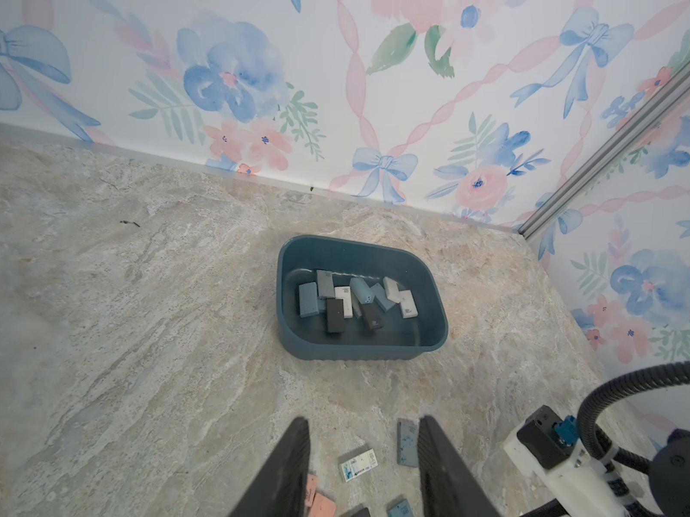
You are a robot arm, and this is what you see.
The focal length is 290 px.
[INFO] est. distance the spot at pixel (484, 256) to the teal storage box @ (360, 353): 44.7 cm
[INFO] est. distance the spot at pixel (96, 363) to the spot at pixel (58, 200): 22.7 cm
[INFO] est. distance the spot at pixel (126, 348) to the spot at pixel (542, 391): 61.4 cm
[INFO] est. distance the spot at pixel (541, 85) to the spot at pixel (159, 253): 70.1 cm
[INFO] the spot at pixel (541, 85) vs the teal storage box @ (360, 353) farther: the spot at pixel (541, 85)
